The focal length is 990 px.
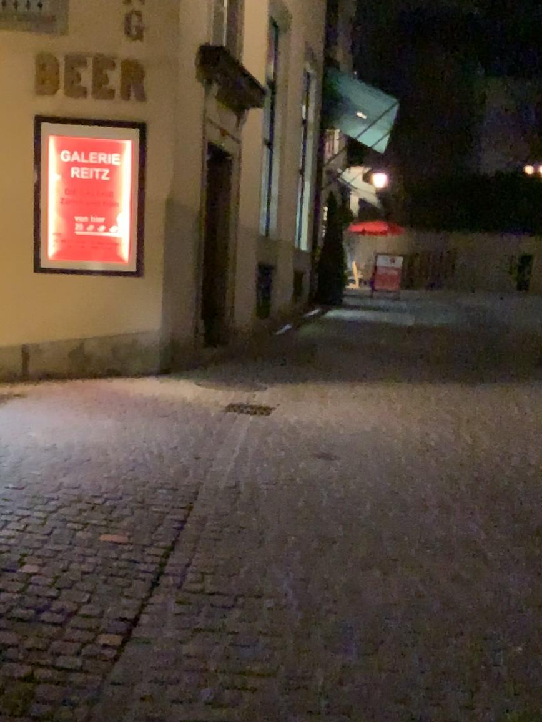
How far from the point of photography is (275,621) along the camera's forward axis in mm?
3395

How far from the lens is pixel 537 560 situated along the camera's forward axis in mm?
4199

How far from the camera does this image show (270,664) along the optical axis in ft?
9.99

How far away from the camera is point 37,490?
4768mm

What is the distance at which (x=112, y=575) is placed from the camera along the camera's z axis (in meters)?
3.72

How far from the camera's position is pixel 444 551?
4.27 meters

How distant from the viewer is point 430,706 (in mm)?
2795
